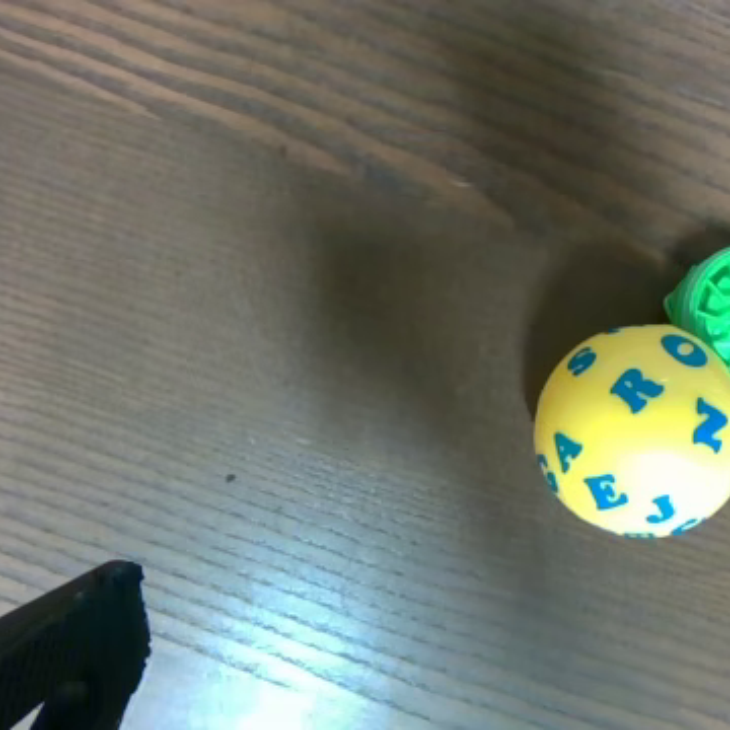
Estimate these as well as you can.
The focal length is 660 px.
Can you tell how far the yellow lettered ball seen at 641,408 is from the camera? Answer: The camera is 18.1 cm from the yellow lettered ball seen at 641,408.
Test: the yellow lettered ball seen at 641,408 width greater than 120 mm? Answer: No.
